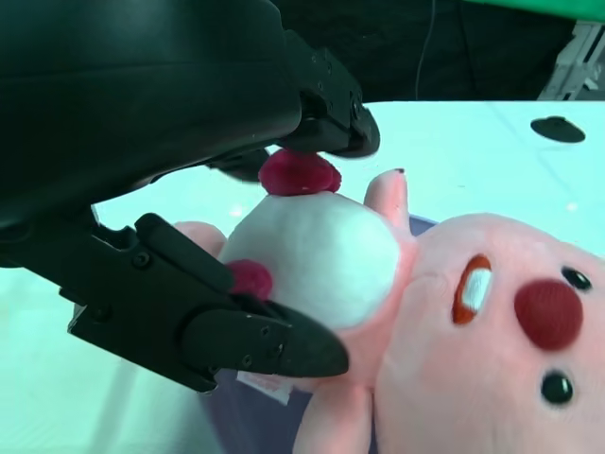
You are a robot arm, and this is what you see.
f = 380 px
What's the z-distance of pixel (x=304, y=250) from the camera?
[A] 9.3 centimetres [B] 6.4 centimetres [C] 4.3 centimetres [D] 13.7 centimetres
D
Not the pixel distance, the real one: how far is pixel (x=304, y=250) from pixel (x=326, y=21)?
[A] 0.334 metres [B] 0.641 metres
B
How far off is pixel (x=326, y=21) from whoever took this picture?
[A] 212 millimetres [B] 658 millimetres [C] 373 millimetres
B
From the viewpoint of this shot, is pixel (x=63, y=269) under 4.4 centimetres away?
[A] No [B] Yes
A
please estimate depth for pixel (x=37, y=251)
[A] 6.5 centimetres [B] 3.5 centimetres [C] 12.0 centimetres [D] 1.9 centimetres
A
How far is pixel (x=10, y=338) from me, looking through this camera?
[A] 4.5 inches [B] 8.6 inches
B
